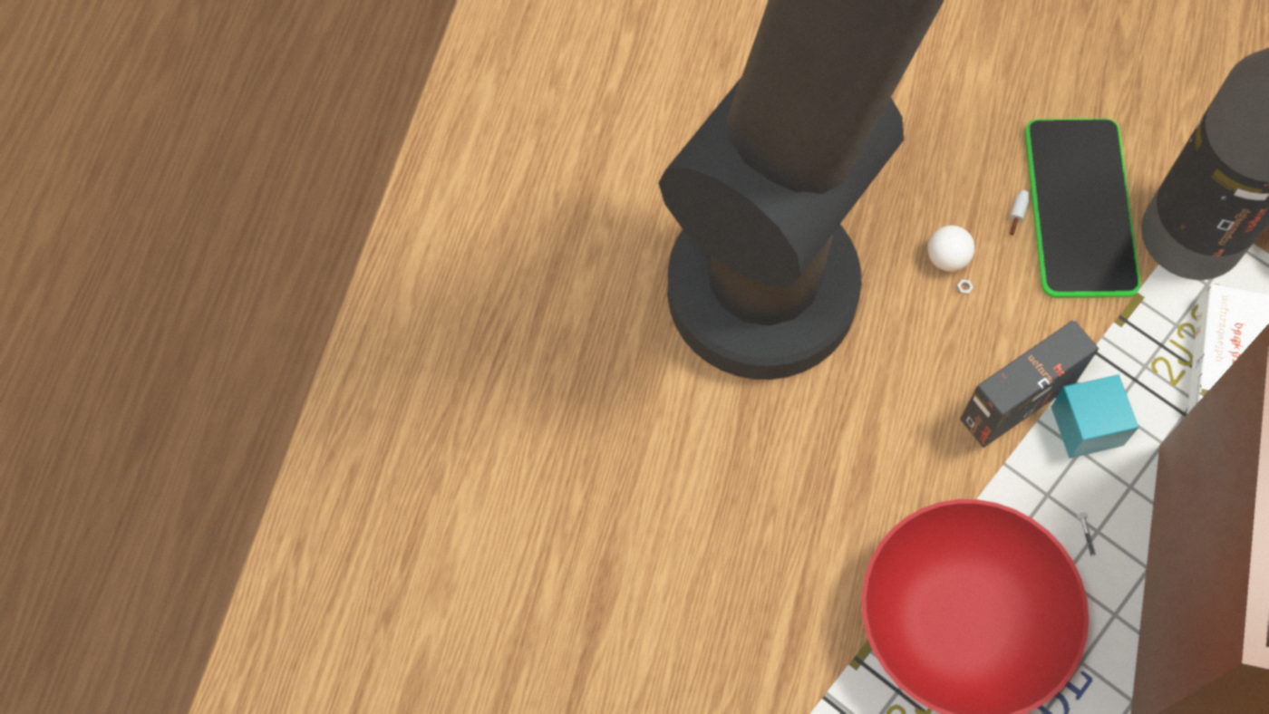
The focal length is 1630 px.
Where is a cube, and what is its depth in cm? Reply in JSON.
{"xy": [1094, 416], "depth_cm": 109.6}
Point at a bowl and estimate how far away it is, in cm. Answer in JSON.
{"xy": [974, 609], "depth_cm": 108.4}
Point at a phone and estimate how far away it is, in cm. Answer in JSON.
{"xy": [1081, 208], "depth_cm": 119.1}
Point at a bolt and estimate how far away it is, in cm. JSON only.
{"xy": [1086, 532], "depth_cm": 110.2}
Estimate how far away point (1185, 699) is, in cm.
94.8
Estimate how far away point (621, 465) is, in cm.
113.0
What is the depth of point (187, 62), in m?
2.342
